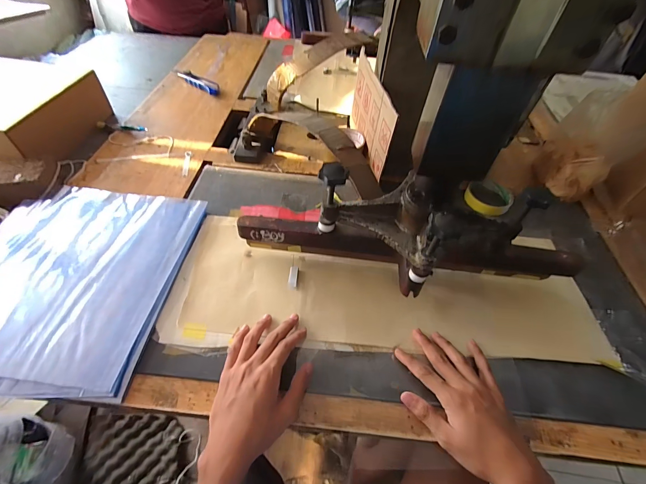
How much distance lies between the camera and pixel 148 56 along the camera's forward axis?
0.982 m

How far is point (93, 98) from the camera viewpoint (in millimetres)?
697

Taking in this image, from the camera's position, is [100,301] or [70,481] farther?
[70,481]

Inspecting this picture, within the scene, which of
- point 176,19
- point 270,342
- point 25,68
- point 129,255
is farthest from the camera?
point 176,19

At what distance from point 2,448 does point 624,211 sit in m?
1.504

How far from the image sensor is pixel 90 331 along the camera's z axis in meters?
0.391

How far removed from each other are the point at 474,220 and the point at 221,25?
1.426 m

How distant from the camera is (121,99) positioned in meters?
0.821

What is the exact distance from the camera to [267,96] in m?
0.745

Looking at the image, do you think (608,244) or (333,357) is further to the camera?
(608,244)

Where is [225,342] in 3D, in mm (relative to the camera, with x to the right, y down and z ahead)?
(-126, 130, 404)

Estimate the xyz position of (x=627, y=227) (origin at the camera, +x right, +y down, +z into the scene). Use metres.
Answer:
(0.560, -0.027, 0.576)

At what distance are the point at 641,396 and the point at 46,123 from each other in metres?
1.039

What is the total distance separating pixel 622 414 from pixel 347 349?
0.341 meters

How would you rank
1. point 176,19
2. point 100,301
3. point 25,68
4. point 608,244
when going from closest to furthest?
point 100,301
point 608,244
point 25,68
point 176,19

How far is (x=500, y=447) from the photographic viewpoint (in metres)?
0.311

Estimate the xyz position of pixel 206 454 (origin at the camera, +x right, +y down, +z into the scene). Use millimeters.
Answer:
(-118, 216, 317)

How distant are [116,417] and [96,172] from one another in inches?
34.05

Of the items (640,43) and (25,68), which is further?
(640,43)

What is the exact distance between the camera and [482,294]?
47.6 cm

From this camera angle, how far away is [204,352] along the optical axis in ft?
1.290

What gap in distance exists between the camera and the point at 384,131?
531 mm

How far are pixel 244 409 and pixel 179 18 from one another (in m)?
1.403
